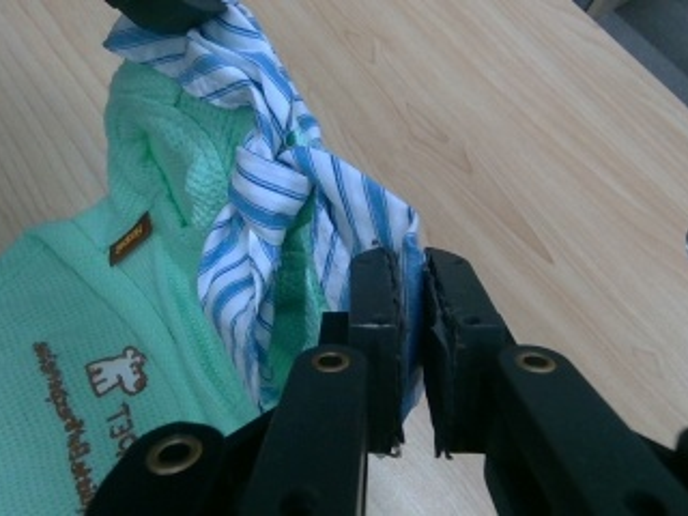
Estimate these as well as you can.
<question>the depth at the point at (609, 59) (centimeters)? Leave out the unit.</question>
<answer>33.8</answer>
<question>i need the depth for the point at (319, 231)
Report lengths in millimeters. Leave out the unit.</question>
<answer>96</answer>
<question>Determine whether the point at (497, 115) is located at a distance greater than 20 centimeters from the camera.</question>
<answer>Yes</answer>
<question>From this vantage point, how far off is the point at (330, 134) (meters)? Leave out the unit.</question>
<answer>0.278</answer>
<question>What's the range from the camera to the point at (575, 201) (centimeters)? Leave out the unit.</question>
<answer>28.1</answer>
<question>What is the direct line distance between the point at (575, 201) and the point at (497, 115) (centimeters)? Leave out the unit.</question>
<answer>7.5</answer>
